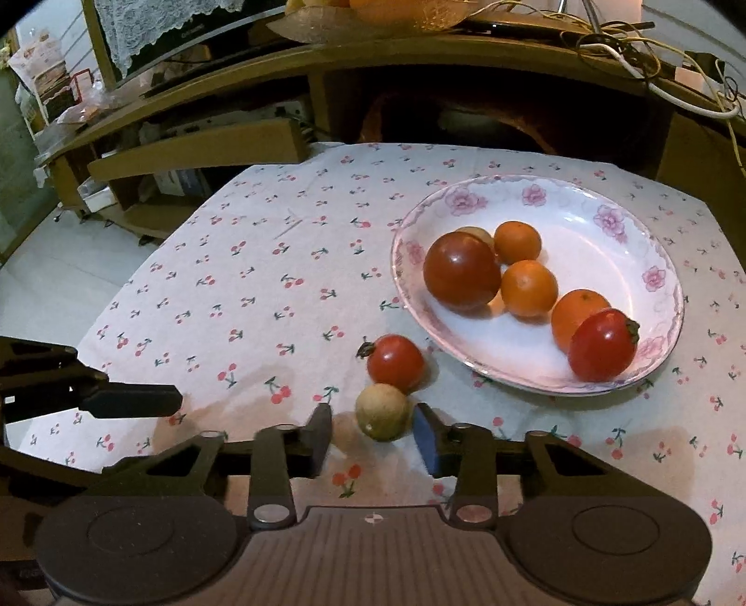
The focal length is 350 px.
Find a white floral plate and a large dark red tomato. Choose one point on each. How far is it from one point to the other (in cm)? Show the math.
White floral plate: at (599, 247), depth ≈ 20.1 cm
Large dark red tomato: at (462, 268), depth ≈ 16.8 cm
Offset in the image plane ≈ 11.7 cm
Depth offset = 20.1 − 16.8 = 3.3 cm
Distance = √(offset in the image plane² + depth offset²) = √(11.7² + 3.3²) = 12.2 cm
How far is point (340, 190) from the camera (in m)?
0.31
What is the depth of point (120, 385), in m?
0.13
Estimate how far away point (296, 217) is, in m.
0.29
